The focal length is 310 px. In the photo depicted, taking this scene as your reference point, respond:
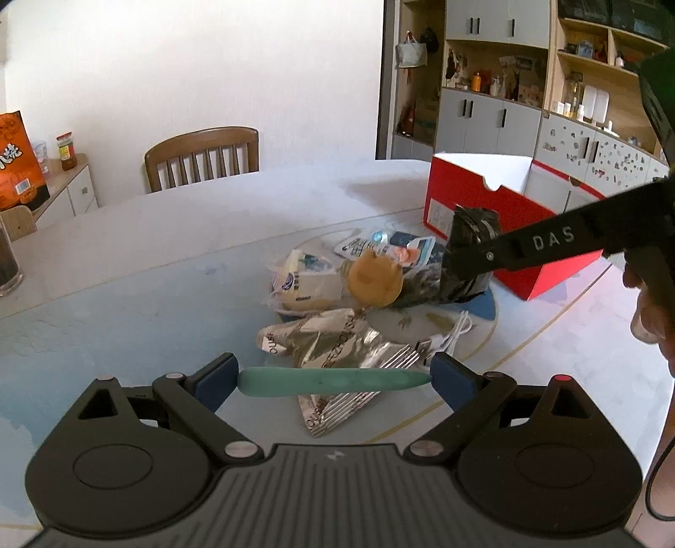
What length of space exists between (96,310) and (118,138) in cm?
101.3

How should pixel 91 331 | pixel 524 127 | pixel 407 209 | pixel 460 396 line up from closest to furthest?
pixel 460 396
pixel 91 331
pixel 407 209
pixel 524 127

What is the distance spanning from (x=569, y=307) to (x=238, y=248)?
0.45 m

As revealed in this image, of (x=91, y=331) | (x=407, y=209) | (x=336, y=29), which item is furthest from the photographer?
(x=336, y=29)

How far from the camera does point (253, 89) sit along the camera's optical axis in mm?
1067

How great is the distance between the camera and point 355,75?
3.889 feet

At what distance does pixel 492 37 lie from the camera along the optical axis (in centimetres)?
162.6

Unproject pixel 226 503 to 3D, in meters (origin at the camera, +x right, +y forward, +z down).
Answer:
(-0.019, 0.040, 0.039)

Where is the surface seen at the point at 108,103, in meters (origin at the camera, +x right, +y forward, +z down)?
(-0.873, 0.791, -0.657)

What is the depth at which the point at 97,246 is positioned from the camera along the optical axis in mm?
391

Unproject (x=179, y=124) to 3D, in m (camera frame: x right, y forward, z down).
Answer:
(-0.630, 1.006, -0.603)

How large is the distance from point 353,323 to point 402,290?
102 mm

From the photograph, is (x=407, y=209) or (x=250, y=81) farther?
(x=250, y=81)

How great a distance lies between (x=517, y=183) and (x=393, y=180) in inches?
10.66

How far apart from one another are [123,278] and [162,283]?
67 millimetres

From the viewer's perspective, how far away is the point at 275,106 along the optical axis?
113.9cm

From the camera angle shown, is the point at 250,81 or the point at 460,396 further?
the point at 250,81

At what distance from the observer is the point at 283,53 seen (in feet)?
3.33

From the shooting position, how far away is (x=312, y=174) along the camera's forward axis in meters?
0.66

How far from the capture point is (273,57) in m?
1.01

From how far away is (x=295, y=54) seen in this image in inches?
40.72

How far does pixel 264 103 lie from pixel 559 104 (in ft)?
6.36

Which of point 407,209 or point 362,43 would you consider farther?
point 362,43
